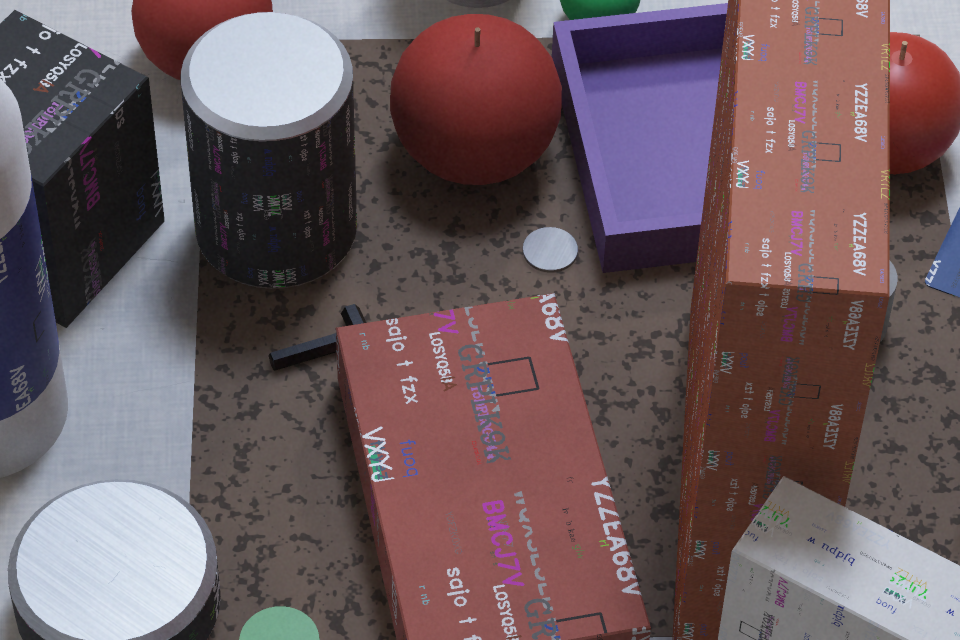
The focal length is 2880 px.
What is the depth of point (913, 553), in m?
1.006
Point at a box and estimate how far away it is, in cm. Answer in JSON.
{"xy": [83, 157], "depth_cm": 122.6}
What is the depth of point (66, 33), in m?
1.395
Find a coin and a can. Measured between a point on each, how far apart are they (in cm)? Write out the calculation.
Coin: pixel (550, 249), depth: about 131.5 cm
Can: pixel (115, 567), depth: about 116.8 cm
Difference in the image plane: about 22.4 cm
Depth difference = 131.5 - 116.8 = 14.7 cm
Straight-line distance = sqrt(difference in the image plane^2 + depth difference^2) = sqrt(22.4^2 + 14.7^2) = 26.8 cm
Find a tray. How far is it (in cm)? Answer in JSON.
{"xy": [642, 127], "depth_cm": 135.9}
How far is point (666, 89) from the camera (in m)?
1.374
